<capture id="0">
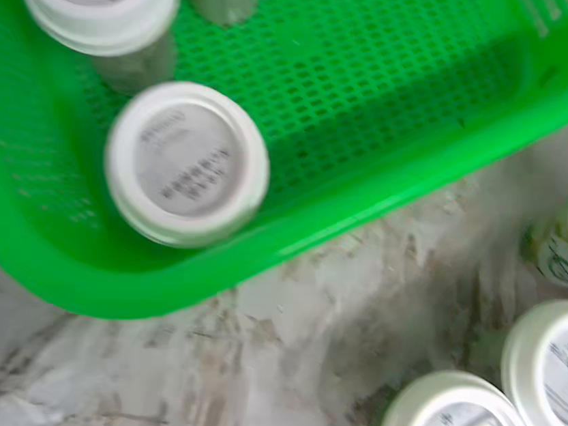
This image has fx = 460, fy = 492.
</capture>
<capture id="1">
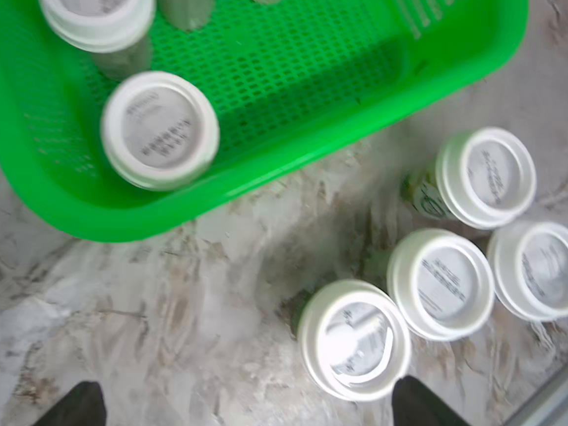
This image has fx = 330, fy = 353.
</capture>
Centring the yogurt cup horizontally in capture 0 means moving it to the right.
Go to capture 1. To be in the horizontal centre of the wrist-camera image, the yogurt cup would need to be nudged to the right.
